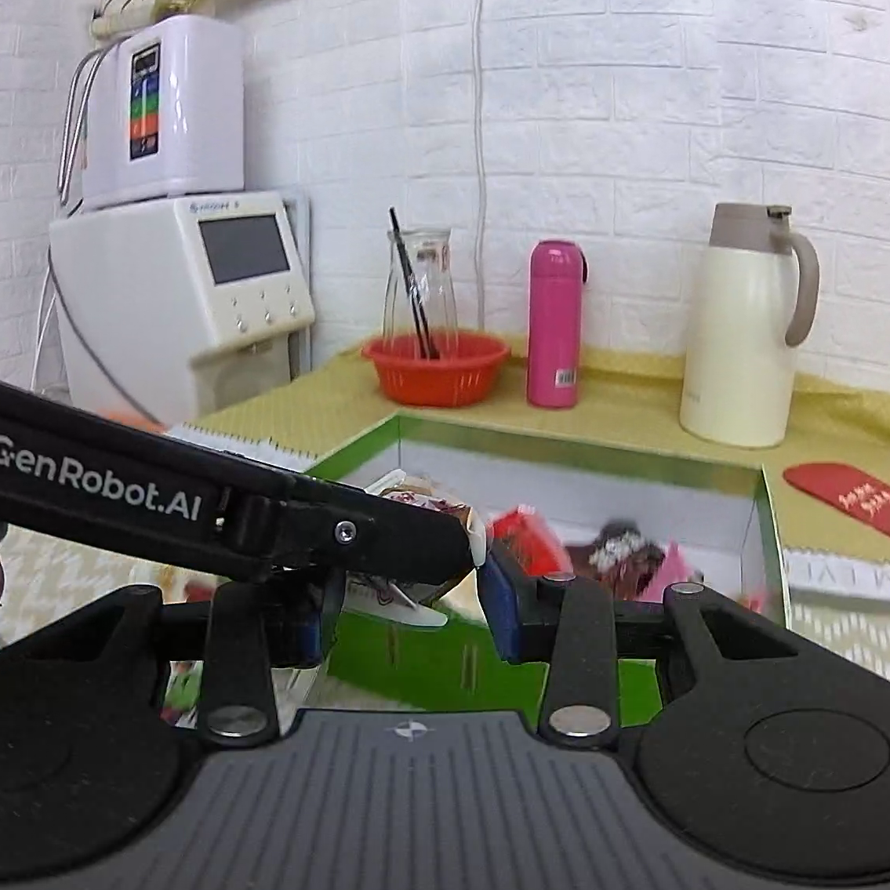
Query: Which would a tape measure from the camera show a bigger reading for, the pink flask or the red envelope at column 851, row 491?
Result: the pink flask
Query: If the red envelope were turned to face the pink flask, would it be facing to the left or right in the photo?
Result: left
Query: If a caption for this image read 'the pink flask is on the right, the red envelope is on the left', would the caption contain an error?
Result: yes
